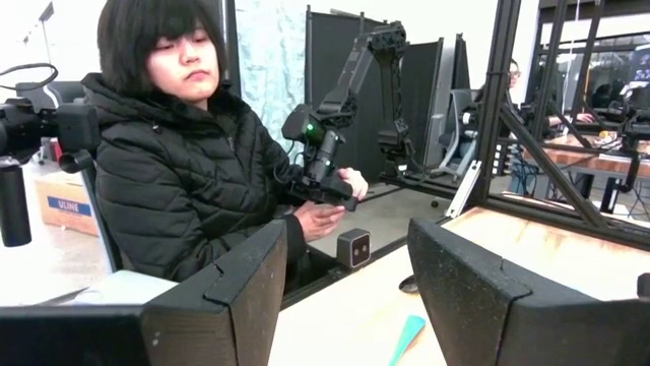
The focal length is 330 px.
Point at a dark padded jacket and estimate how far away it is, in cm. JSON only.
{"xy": [190, 193], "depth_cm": 54.7}
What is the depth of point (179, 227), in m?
0.50
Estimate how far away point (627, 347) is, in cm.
3.9
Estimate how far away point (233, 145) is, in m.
0.62
